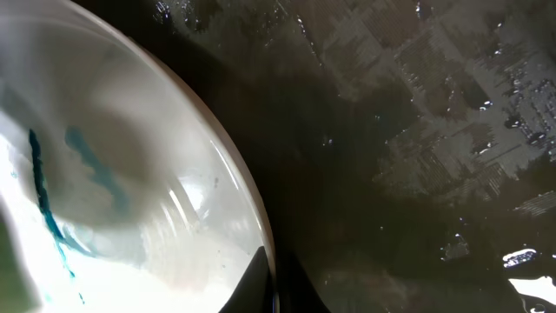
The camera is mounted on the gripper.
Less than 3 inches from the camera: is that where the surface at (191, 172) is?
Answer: no
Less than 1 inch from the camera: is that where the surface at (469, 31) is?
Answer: no
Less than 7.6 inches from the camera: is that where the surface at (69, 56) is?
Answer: yes
